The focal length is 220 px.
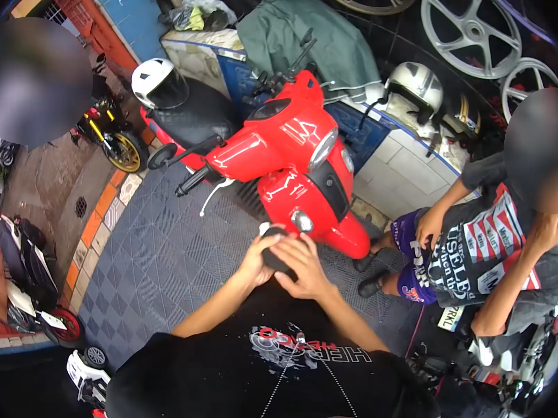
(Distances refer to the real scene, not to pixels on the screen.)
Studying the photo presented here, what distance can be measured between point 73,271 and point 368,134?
3235 millimetres

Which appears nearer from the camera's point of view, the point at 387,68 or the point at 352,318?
the point at 352,318

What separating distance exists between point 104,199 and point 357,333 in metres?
2.458

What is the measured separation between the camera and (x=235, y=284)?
419 mm

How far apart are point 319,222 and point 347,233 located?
14.8 cm

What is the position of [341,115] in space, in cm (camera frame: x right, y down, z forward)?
(32.2, -47.6, 99.3)

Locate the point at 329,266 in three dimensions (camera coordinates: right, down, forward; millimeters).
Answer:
(367, 413, 1475)

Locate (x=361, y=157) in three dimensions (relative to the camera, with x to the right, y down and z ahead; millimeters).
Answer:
(500, -311, 1203)

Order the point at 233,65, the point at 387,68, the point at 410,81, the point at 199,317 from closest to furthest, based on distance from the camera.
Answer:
the point at 199,317 → the point at 410,81 → the point at 387,68 → the point at 233,65

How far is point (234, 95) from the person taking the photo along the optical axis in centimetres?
135.9

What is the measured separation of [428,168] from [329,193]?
550 mm

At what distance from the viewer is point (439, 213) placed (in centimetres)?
54.7

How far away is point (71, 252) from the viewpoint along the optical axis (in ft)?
5.490

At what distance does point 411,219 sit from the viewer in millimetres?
763

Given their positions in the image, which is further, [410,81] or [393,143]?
[393,143]

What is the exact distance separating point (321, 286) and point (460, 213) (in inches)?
19.62

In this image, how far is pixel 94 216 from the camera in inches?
67.00

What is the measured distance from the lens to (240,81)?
121.4cm

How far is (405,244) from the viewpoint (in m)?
0.765

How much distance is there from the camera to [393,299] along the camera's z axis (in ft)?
4.377

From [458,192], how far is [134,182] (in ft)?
7.591

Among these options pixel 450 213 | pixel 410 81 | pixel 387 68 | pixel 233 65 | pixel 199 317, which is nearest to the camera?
pixel 199 317
